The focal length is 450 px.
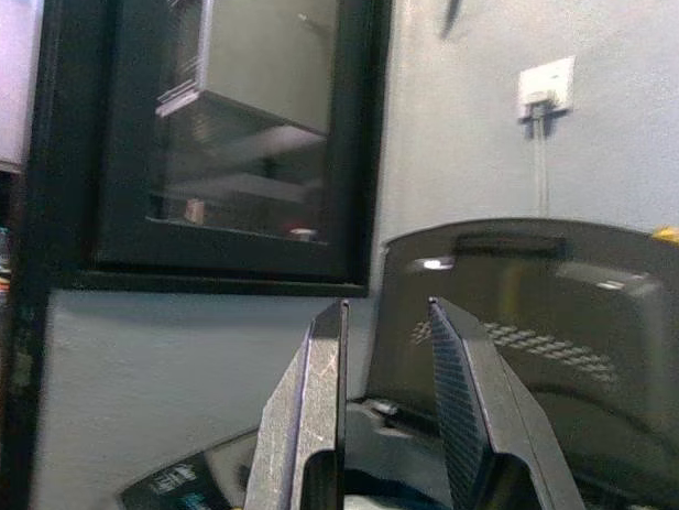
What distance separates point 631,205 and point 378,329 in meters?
0.387

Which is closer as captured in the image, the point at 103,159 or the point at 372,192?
the point at 103,159

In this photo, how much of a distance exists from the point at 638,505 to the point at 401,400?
291 millimetres

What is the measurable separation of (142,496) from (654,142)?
2.368 feet

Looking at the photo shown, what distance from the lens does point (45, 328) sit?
1.745ft

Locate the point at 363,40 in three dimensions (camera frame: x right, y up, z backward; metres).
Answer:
(0.051, 0.447, -0.931)

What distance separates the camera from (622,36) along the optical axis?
0.615 meters

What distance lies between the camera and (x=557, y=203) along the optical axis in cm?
65.1

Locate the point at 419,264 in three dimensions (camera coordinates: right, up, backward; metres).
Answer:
(0.115, -0.014, -0.639)

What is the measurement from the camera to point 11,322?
1.729 ft

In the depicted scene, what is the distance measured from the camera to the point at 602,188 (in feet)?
1.997

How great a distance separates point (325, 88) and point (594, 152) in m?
0.500

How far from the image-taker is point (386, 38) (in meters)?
0.928

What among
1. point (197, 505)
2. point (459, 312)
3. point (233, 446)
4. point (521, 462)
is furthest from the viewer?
point (233, 446)

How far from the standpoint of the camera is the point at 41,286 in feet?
1.761

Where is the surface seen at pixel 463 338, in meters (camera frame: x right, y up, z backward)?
(0.025, -0.017, -0.089)

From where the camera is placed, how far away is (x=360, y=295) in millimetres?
859

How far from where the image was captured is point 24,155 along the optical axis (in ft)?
1.754

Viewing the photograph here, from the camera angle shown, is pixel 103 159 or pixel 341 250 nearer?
pixel 103 159

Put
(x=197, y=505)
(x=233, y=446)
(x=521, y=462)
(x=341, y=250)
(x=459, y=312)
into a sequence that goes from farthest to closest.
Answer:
(x=341, y=250), (x=233, y=446), (x=197, y=505), (x=459, y=312), (x=521, y=462)

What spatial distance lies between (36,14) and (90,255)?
29.3 centimetres

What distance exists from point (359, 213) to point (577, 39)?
1.513 ft

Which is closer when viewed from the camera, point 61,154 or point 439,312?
point 439,312
